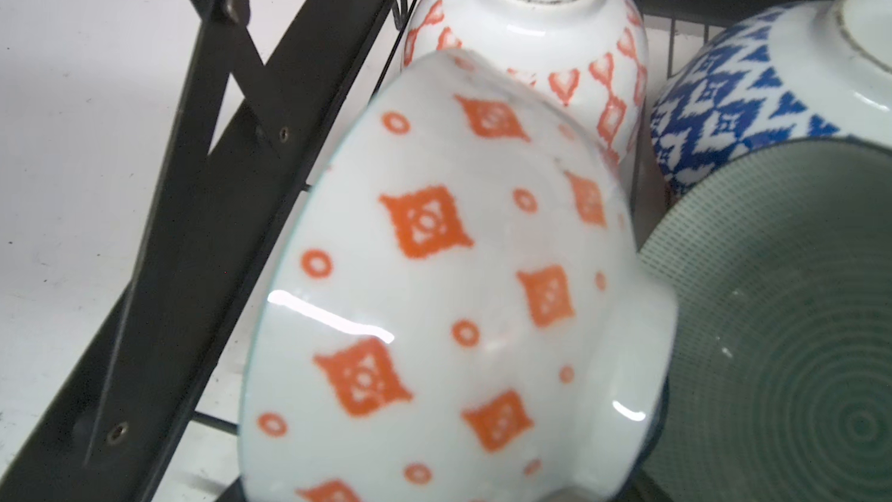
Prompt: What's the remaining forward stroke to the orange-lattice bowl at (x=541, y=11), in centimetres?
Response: about 9.4 centimetres

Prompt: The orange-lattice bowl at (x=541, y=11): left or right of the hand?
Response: right

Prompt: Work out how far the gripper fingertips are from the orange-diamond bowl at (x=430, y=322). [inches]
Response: about 2.1 inches

